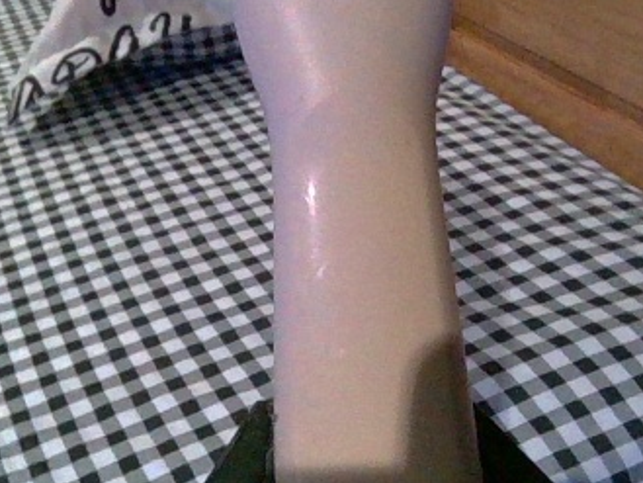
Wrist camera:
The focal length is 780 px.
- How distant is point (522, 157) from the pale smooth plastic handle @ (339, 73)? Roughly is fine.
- They're about 50 cm apart.
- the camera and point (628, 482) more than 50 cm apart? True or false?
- False
